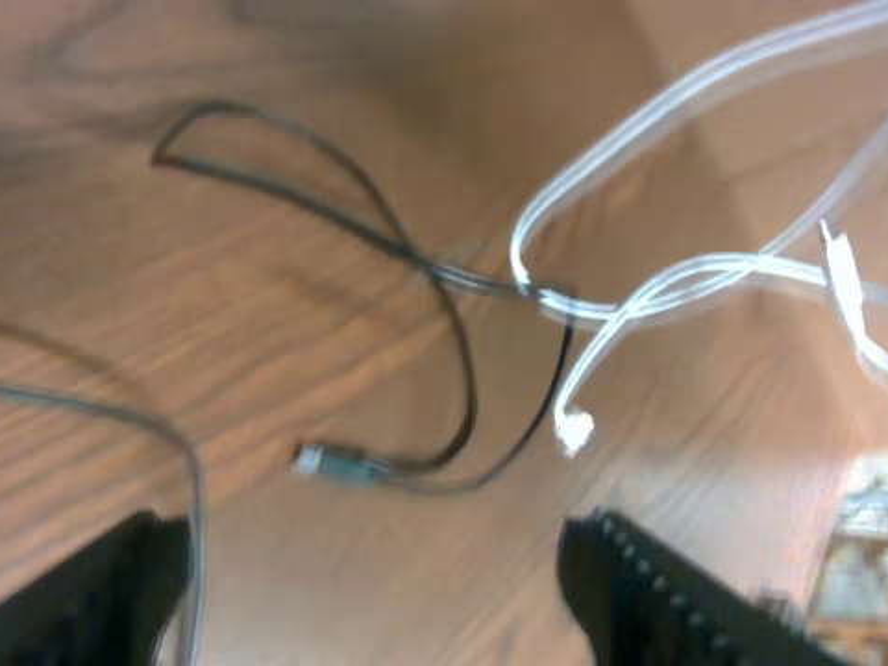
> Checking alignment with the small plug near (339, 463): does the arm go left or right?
Hmm, left.
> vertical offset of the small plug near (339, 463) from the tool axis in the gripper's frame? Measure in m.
Shift 0.151 m down.
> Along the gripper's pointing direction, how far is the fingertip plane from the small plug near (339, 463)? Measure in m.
0.212 m forward.
